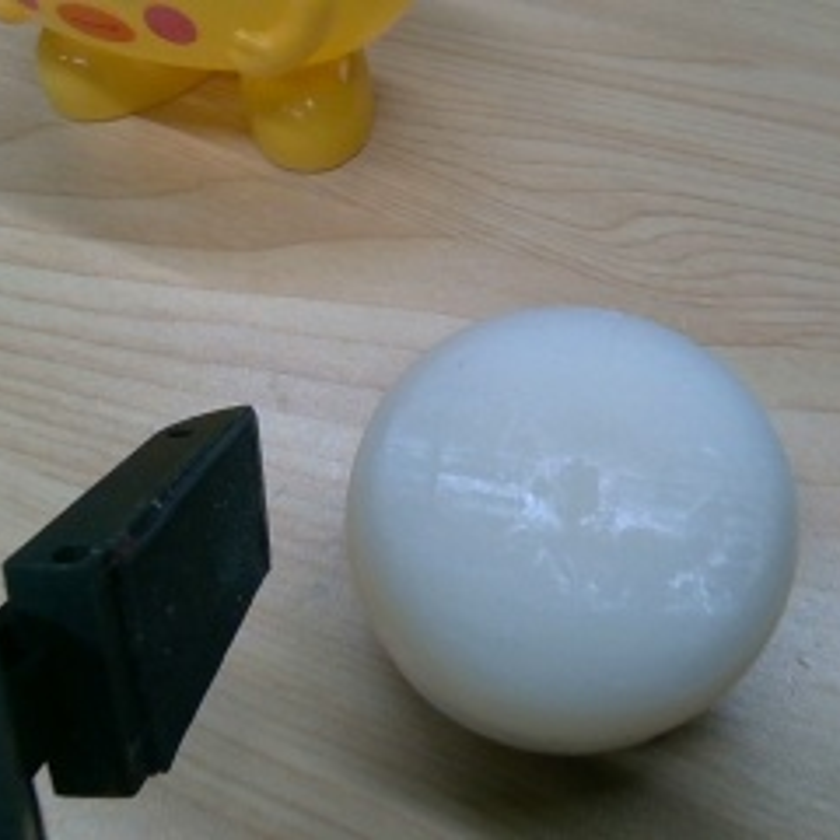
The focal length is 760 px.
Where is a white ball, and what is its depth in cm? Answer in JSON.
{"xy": [568, 502], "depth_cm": 10.2}
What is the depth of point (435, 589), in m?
0.098
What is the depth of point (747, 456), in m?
0.107
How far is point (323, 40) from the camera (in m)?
0.157
